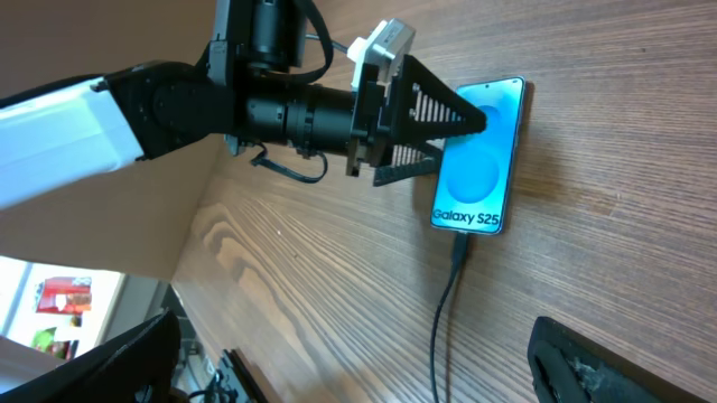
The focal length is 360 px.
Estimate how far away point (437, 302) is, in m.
0.336
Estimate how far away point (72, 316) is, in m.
1.908
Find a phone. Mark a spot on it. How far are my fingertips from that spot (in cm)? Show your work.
Where the fingertips would meet: at (354, 334), depth ≈ 9.5 cm
Phone: at (474, 175), depth ≈ 33.3 cm
Forward = object depth - fingertip depth = 33.3 - 9.5 = 23.8 cm
Right of the fingertips ≈ 11.0 cm
Down from the fingertips ≈ -5.8 cm
Straight-line distance = sqrt(forward^2 + right^2 + down^2) = sqrt(23.8^2 + 11.0^2 + (-5.8)^2) = 26.9 cm
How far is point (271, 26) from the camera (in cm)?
26.5
